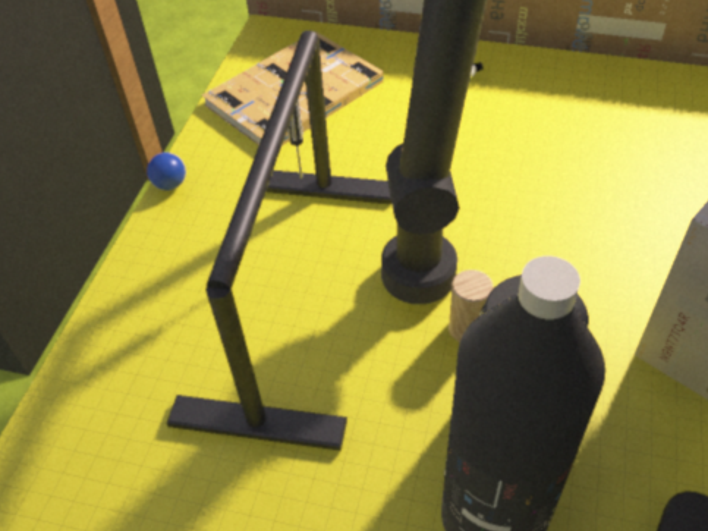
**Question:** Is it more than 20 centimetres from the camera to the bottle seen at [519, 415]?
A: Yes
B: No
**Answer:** A

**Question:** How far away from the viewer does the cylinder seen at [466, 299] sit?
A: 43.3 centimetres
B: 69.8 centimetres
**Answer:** B

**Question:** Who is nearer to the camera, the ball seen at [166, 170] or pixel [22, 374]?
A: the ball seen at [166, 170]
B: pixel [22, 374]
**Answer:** A

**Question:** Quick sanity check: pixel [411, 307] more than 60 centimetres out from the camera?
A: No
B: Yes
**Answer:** B

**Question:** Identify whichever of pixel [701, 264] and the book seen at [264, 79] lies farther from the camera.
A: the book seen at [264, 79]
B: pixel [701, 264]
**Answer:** A

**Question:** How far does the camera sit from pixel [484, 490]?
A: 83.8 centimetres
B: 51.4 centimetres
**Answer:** B

